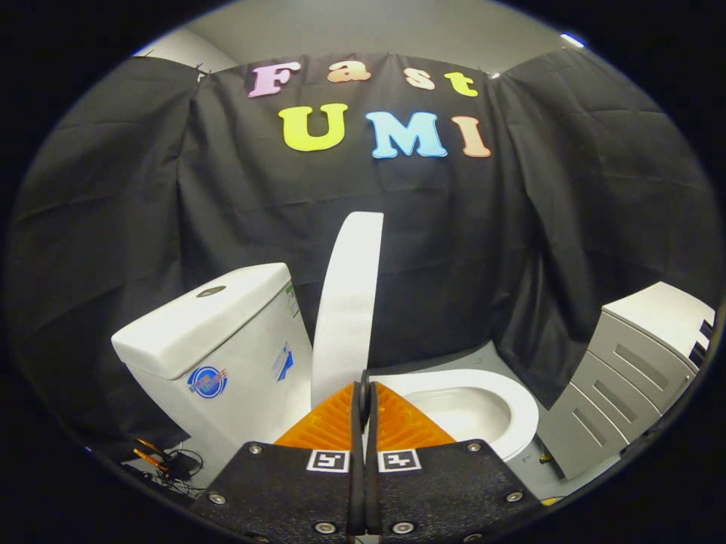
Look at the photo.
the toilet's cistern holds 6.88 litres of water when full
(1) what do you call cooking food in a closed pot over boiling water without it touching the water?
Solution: steaming
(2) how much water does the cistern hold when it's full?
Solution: 6.88 litres
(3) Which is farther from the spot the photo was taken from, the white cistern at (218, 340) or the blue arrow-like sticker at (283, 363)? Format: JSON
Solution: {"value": "blue arrow-like sticker"}
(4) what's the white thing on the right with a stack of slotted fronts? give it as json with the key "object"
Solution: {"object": "drawer unit"}
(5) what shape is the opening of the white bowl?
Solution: the opening of the bowl is oval.
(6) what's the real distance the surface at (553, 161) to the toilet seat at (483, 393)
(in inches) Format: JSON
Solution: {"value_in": 46.3}
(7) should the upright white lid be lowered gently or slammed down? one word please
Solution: gently
